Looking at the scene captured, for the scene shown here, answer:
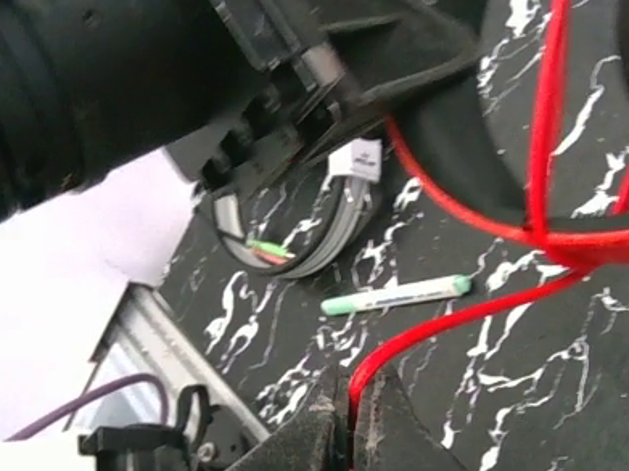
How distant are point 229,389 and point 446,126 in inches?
16.25

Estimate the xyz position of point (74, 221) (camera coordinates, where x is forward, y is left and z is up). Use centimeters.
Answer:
(68.4, 22.1, 1.2)

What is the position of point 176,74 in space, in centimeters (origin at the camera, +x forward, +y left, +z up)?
(18.2, 3.4, 3.9)

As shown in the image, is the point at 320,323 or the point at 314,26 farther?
the point at 320,323

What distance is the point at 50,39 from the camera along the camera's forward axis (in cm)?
16.4

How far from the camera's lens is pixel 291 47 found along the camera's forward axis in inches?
7.22

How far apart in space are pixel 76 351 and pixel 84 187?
59.4 centimetres

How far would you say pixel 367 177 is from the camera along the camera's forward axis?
1.655ft

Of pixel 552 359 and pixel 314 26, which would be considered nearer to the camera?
pixel 314 26

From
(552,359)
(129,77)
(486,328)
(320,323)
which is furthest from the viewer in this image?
(320,323)

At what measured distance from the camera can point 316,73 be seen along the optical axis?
6.74 inches

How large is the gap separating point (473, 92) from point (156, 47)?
104 mm

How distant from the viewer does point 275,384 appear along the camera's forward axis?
21.28 inches

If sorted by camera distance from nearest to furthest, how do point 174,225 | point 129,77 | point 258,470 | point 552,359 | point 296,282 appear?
point 258,470 → point 129,77 → point 552,359 → point 296,282 → point 174,225

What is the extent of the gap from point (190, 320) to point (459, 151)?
0.479 m

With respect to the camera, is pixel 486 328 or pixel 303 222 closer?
pixel 486 328

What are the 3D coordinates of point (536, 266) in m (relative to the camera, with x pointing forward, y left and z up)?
(0.407, -0.133, -0.018)

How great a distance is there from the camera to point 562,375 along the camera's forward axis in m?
0.372

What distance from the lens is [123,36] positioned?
0.567 feet

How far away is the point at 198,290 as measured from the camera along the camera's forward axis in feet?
2.157

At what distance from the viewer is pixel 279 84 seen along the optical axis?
0.570 ft

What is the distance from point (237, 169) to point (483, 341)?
9.99 inches

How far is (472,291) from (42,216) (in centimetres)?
41.9
